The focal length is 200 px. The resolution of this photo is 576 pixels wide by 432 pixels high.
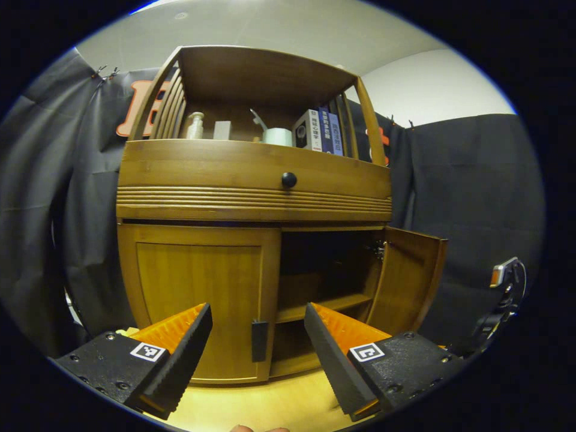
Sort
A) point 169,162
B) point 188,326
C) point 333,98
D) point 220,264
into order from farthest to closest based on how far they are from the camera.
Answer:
point 333,98, point 220,264, point 169,162, point 188,326

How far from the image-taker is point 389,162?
2.793 feet

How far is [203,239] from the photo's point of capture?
256mm

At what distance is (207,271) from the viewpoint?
266 millimetres

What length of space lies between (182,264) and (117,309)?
0.61 meters

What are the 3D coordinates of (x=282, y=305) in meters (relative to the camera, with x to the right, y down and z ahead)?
(-0.007, 0.227, 0.391)

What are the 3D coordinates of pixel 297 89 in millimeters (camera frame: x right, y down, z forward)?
(52, -499, 533)

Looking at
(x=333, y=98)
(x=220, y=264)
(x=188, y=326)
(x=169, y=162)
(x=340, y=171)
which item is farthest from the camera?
(x=333, y=98)

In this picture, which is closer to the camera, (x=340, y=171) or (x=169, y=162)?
(x=169, y=162)

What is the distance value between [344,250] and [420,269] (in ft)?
0.87

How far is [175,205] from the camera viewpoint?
228 millimetres

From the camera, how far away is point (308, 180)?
11.93 inches

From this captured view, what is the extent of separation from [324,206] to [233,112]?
0.58 meters

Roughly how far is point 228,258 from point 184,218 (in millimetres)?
99

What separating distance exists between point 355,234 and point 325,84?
54.9 cm

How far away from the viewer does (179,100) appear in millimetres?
468

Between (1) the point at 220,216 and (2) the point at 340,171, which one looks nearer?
(1) the point at 220,216

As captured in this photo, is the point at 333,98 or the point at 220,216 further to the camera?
the point at 333,98

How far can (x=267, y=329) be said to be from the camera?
308 millimetres

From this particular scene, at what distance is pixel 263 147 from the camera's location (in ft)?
0.91

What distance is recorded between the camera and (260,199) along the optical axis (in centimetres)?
27.3

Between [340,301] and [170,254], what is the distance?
1.255 ft

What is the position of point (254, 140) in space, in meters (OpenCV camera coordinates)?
(-0.087, -0.240, 0.494)
